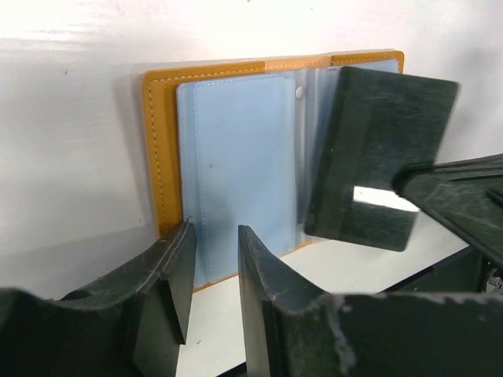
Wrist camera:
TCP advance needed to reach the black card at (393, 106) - 4.7 centimeters.
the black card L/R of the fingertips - Right.
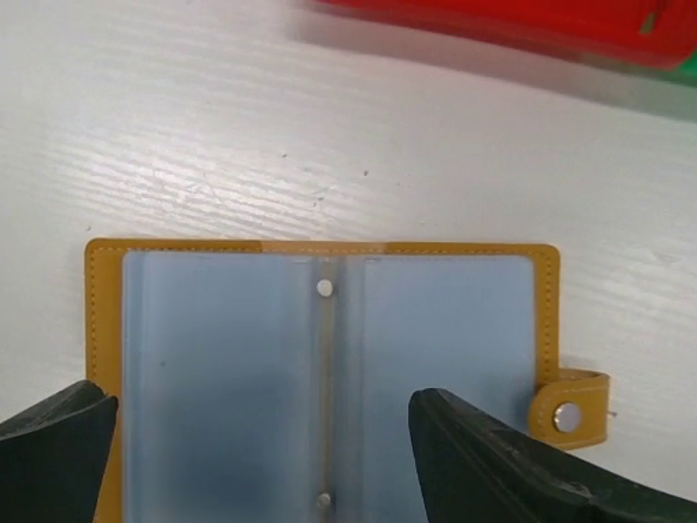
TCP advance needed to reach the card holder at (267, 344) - 4.2 centimeters.
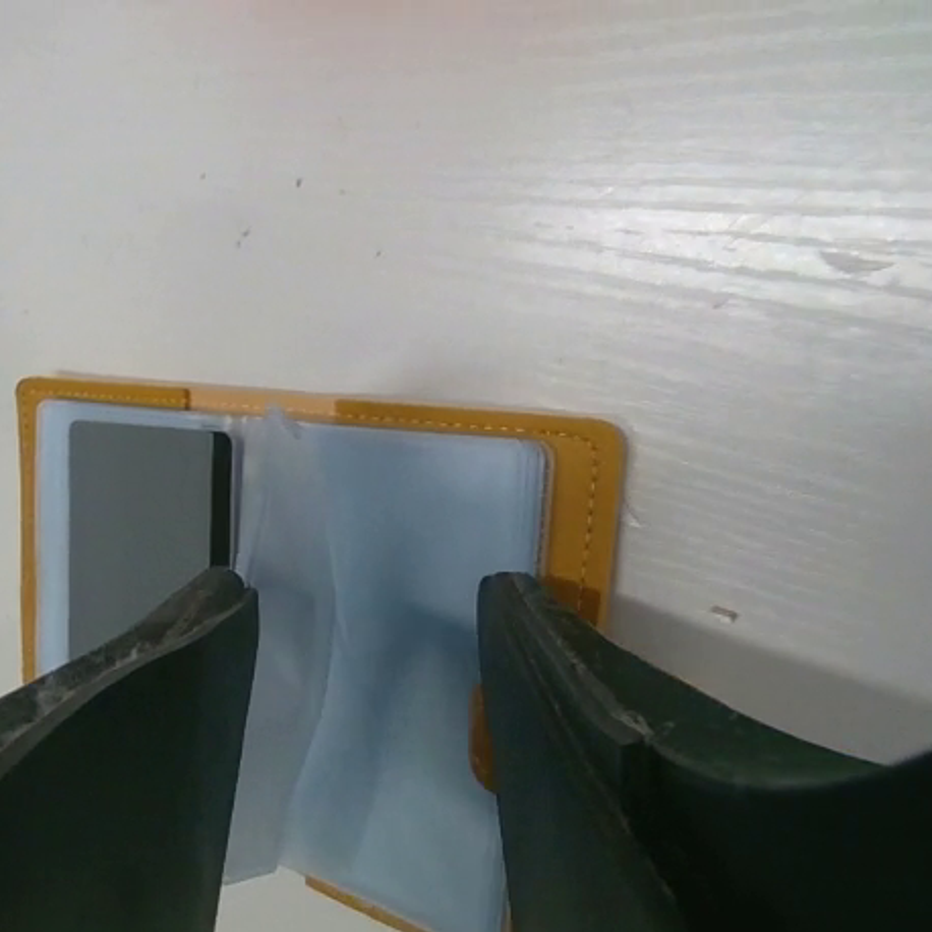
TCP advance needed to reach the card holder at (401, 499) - 2.4 centimeters.
